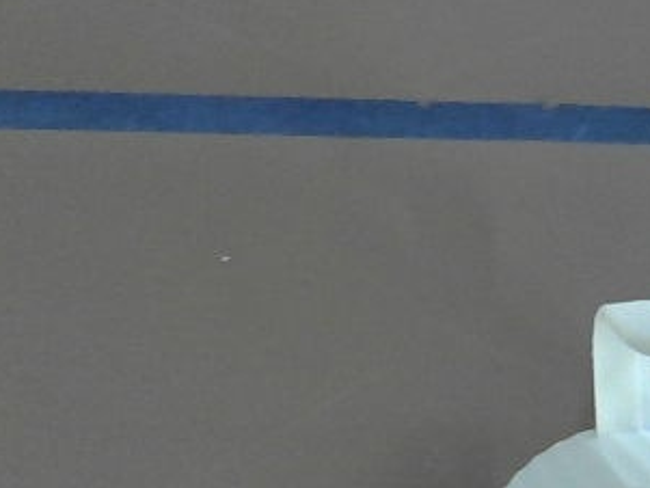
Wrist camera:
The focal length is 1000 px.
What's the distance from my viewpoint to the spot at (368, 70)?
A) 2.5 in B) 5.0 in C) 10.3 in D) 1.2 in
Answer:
C
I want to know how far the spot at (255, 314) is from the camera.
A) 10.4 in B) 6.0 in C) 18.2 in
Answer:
A
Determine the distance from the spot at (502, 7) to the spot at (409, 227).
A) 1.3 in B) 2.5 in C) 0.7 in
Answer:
B
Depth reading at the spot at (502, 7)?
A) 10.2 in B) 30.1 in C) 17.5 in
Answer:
A
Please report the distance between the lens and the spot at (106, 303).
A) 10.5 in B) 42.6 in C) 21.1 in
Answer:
A
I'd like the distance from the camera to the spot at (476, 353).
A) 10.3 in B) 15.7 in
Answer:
A
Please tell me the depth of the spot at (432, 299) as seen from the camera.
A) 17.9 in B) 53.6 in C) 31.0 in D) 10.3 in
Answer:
D
